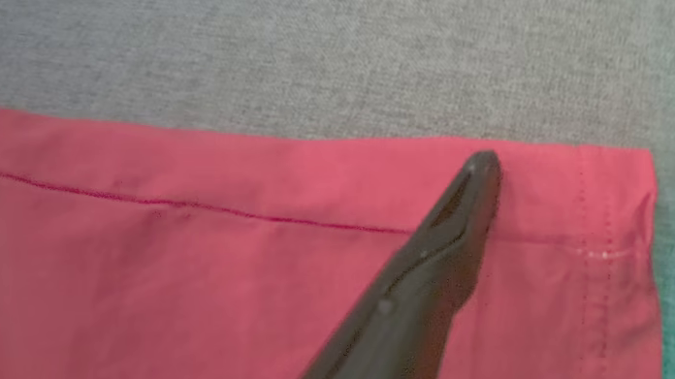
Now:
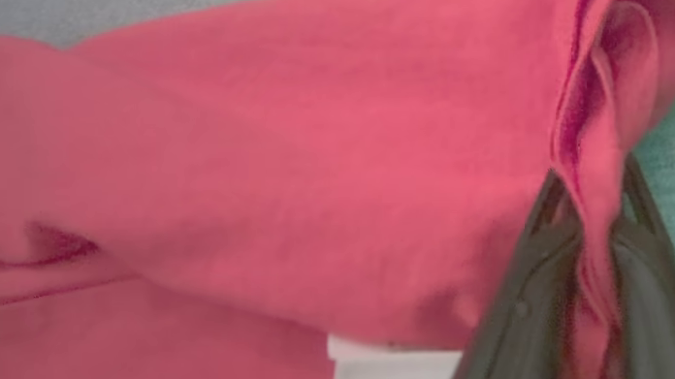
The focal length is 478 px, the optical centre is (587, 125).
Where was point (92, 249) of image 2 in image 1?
out of view
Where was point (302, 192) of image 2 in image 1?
out of view
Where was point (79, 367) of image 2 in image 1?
out of view
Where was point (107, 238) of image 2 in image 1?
out of view
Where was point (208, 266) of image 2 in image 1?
out of view
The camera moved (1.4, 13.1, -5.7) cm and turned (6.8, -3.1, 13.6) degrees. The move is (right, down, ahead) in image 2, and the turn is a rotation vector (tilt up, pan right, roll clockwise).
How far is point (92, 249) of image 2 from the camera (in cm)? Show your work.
Same point in image 1: out of view, so can't triangulate
Depth by eye ≈ 10.5 cm
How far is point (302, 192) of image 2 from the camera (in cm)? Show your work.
Same point in image 1: out of view, so can't triangulate
Depth by eye ≈ 10.0 cm
